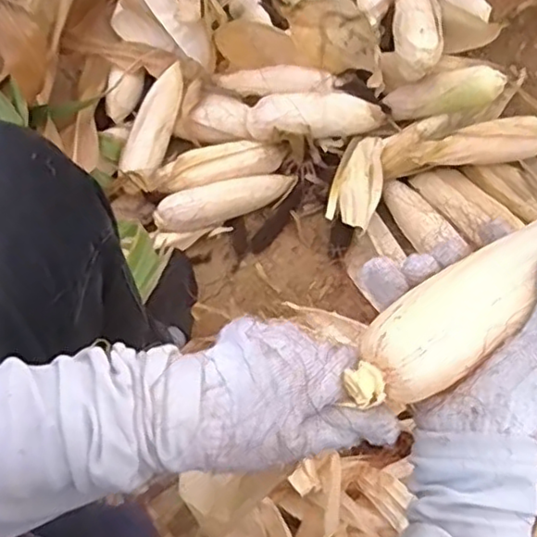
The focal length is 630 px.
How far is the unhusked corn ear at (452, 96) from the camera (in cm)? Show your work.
Edge pixels: (382, 103), (507, 78)
Actual size: about 18.4 cm
Size in the image = sqrt((507 - 382)^2 + (103 - 78)^2) = 127 px
Depth = focal length * actual size / size in the image = 630 * 18.4 / 127 = 91.3 cm
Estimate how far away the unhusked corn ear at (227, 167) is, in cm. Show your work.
Edge pixels: (154, 177), (286, 152)
Actual size: about 20.2 cm
Size in the image = sqrt((286 - 154)^2 + (177 - 152)^2) = 134 px
Depth = focal length * actual size / size in the image = 630 * 20.2 / 134 = 95.0 cm
